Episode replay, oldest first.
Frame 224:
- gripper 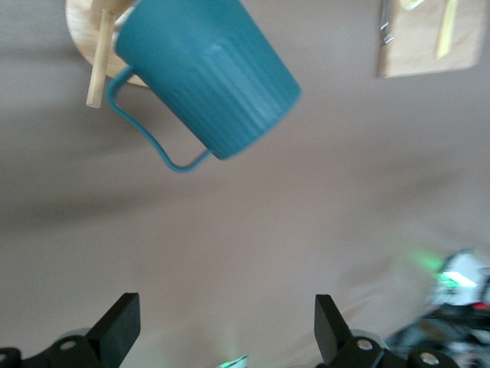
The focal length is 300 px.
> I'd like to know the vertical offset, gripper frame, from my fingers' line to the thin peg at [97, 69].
The gripper's vertical error to the thin peg at [97, 69], expressed in its own frame, is 149mm up.
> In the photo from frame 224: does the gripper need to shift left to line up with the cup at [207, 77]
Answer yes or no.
yes
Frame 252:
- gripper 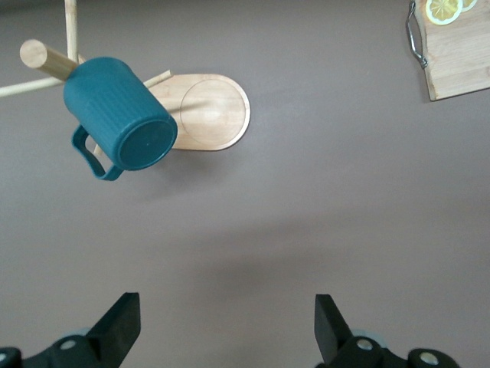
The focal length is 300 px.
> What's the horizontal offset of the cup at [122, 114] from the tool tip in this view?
With respect to the gripper tips, the lateral displacement of the cup at [122, 114] is 105mm left.
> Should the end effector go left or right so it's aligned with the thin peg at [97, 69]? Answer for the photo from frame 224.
Aligning the TCP with the thin peg at [97, 69] requires a shift to the left.
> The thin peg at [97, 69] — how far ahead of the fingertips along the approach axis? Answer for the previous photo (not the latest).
The forward offset of the thin peg at [97, 69] from the gripper's fingertips along the tool axis is 82mm.
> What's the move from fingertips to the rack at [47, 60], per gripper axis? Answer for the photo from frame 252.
The TCP reaches the rack at [47, 60] after a tool-frame translation of 171mm left, 168mm up and 118mm forward.
